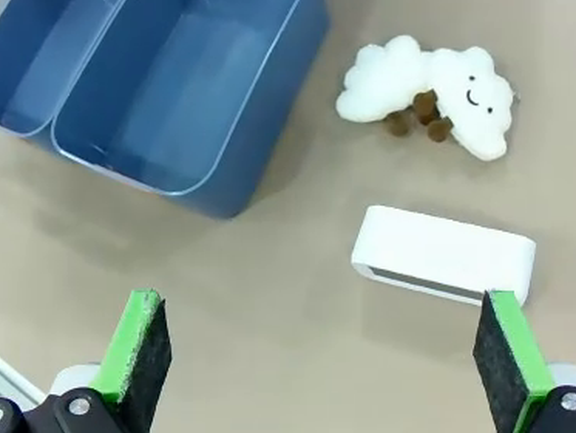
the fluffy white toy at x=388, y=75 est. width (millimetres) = 93
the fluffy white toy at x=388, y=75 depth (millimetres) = 507
